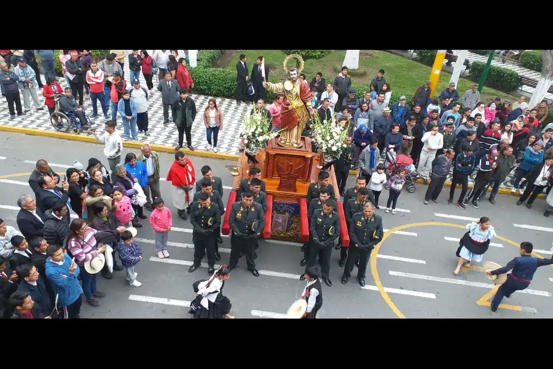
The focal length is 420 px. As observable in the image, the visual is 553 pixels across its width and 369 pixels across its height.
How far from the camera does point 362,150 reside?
11.0 metres

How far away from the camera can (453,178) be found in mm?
10672

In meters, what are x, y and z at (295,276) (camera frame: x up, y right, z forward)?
(-1.76, 0.36, 8.00)

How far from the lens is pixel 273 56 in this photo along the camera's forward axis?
20.5 m

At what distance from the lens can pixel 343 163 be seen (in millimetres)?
10117

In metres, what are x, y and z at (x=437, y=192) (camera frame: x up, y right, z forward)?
(-0.20, 4.13, 10.71)

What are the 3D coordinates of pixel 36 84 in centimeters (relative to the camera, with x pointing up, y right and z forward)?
(314, -754, 1315)

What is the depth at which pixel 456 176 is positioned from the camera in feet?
34.3

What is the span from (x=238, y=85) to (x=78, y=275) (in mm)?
10001

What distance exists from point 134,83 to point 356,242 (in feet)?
24.8

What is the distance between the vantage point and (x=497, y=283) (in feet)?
24.0

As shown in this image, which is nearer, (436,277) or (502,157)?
(436,277)

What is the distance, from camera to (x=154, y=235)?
838 centimetres

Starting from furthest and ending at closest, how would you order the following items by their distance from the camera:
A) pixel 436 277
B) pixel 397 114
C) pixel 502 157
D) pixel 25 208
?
pixel 397 114 > pixel 502 157 > pixel 436 277 > pixel 25 208

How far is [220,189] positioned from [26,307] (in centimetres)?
400

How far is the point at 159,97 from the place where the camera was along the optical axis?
1492 cm

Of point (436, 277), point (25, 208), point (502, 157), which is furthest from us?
point (502, 157)

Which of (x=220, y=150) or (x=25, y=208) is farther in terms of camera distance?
(x=220, y=150)

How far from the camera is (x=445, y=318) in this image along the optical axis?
7.40m

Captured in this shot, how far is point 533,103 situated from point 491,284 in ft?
31.5

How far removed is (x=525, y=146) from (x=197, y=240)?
9.92 meters

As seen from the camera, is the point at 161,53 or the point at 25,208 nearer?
the point at 25,208

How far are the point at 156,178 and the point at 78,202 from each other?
1632 mm
